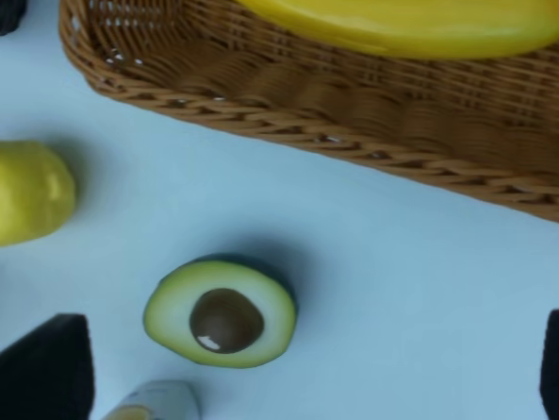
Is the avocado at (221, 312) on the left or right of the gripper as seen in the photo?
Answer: left
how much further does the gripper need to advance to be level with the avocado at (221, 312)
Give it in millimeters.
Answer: approx. 132 mm
